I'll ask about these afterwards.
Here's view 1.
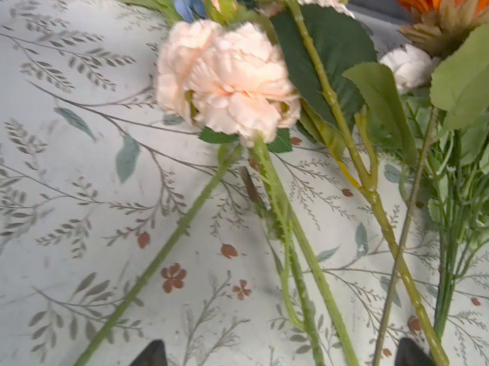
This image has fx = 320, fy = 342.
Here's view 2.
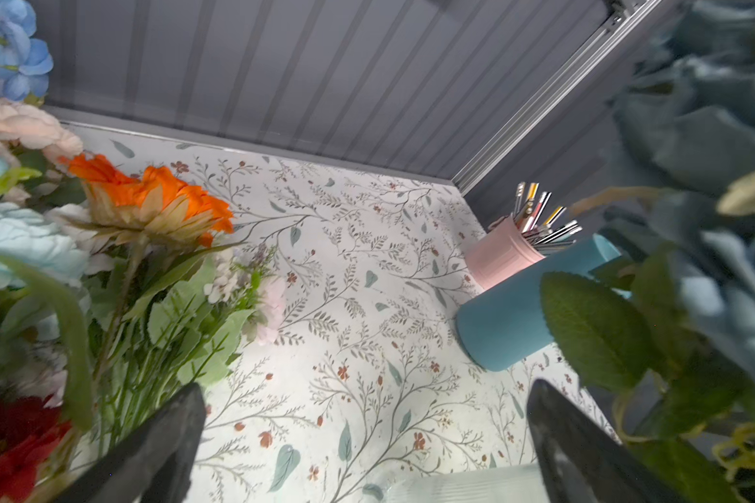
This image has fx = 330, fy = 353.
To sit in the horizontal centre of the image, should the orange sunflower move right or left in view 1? left
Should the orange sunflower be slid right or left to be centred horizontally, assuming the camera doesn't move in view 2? right
